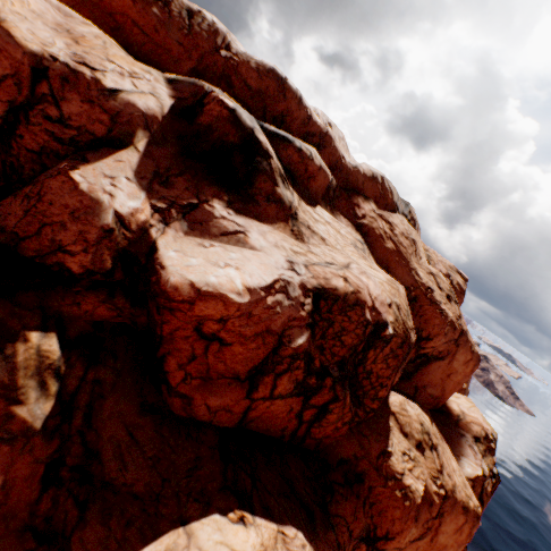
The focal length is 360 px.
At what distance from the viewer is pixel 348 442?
20.3 metres

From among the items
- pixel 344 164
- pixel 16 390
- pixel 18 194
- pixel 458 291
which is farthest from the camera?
pixel 458 291

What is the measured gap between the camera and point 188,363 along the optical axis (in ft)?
50.4

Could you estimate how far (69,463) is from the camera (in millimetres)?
11899

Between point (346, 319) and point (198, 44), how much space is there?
21177 millimetres

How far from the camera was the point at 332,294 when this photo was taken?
1816 cm

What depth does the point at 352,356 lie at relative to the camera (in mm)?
18018

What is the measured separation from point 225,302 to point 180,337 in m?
2.44

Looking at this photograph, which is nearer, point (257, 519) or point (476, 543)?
point (257, 519)

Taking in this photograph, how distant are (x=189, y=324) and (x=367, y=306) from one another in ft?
30.0

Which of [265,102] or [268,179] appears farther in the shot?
[265,102]

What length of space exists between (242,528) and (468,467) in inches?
1103

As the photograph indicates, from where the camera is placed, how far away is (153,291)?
1466cm

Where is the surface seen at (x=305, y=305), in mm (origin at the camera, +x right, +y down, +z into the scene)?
(1476, 1409, 17200)

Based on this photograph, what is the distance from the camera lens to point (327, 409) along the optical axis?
58.4 ft

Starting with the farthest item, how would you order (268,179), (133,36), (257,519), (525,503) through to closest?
(525,503)
(133,36)
(268,179)
(257,519)

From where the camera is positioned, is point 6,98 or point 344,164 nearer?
point 6,98

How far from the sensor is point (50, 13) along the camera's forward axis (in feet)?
60.1

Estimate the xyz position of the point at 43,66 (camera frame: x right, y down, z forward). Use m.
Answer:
(-9.97, -9.08, 16.27)

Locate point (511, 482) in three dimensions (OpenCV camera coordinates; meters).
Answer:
(48.18, 42.00, 71.33)

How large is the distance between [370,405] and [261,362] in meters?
8.41

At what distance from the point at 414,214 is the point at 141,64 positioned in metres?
28.7

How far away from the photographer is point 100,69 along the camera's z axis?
17.9 metres
